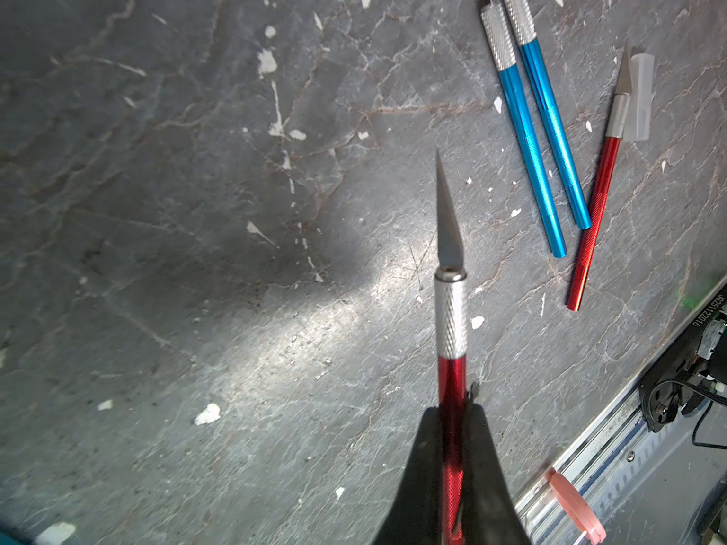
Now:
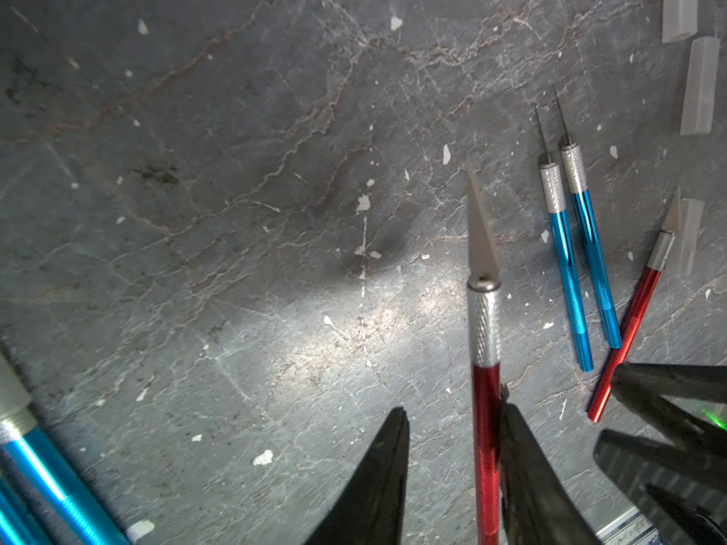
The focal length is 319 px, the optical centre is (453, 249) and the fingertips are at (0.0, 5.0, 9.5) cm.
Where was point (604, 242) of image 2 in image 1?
[561, 111]
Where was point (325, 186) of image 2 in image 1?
[206, 36]
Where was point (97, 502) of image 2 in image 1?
out of view
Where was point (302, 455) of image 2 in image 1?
[259, 403]
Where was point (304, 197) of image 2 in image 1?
[178, 52]
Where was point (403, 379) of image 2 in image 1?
[365, 292]
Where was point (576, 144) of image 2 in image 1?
out of view
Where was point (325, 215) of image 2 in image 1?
[216, 80]
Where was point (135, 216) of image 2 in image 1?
out of view
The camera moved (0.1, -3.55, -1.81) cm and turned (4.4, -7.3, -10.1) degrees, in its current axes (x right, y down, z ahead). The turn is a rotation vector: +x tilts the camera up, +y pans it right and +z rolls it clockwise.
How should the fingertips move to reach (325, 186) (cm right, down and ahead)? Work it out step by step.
Match in image 1: (206, 36)
Lens distortion: small
Without the rotation = (206, 36) rotated by (-4.4, 7.3, 10.1) degrees = (308, 52)
Disparity in y = 52 - 186 = -134 px
Pixels from centre = 52 - 249 = -197 px
Depth = (focal length * move down - pixels from centre * move ahead) / disparity = (319 * (-3.55) - (-197) * (-1.81)) / (-134) = (-1132.45 - 356.57) / (-134) = -1489.02 / (-134) = 11.1 cm
Right of the camera = (x - centre x) * depth / focal length = (325 - 453) * 11.1 / 319 = -4.5 cm
Down from the camera = (y - centre y) * depth / focal length = (186 - 249) * 11.1 / 319 = -2.2 cm
Offset = (right, down, depth) - fingertips = (-4.5, -2.2, 11.1) - (0.0, 5.0, 9.5) = (-4.5, -7.2, 1.6) cm
If I closed now, would that point be between the fingertips? no
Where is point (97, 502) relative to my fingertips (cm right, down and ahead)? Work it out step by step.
Match in image 1: out of view, so can't triangulate
Estimated depth ≈ 11.9 cm
Right of the camera ≈ -13.3 cm
Down from the camera ≈ 8.9 cm
Offset = (right, down, depth) - fingertips = (-13.3, 8.9, 11.9) - (0.0, 5.0, 9.5) = (-13.3, 3.9, 2.4) cm
If I closed now, would that point be between the fingertips? no
